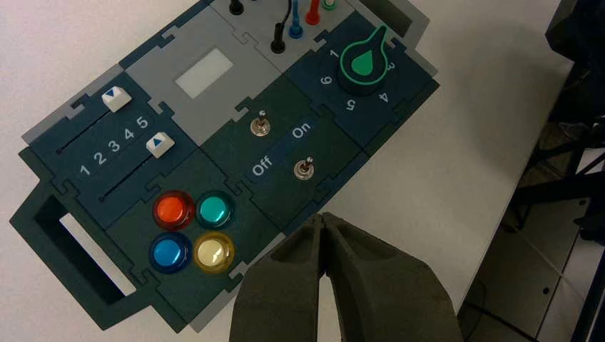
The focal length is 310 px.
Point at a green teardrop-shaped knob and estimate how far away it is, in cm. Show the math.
Pixel: (364, 62)
Edge pixels: (339, 60), (387, 60)
Apparent span = 387 - 339 = 48 px
Actual span ~ 4.1 cm
Distance = focal length * actual span / apparent span = 310 * 4.1 / 48 = 26.5 cm
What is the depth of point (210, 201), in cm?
24.5
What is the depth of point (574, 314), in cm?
39.7
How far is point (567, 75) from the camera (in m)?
0.393
